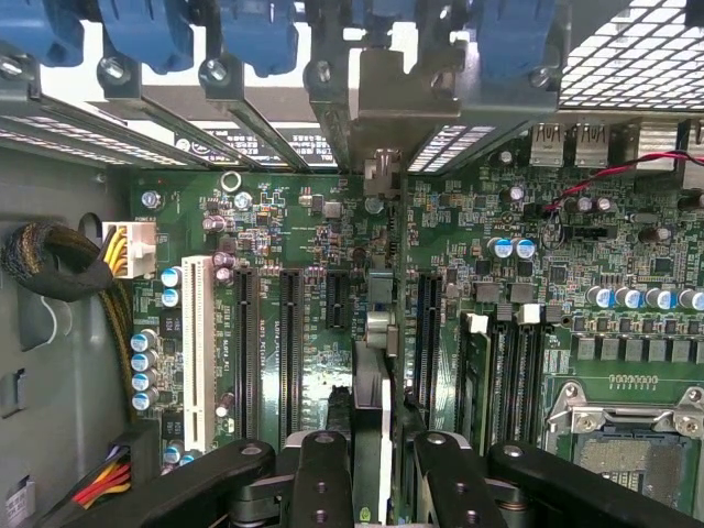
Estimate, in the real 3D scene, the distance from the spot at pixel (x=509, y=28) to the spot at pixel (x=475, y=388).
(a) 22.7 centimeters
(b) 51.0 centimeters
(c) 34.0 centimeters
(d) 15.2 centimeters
d
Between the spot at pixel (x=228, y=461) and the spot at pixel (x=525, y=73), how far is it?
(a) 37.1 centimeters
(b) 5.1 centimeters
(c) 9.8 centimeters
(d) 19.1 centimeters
c
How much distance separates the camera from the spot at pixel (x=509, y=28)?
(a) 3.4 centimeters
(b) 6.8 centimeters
b
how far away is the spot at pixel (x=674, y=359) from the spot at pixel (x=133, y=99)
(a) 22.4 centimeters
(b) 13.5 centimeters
a
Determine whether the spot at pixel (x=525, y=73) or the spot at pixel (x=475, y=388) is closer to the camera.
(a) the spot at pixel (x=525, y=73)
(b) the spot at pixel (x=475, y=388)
a
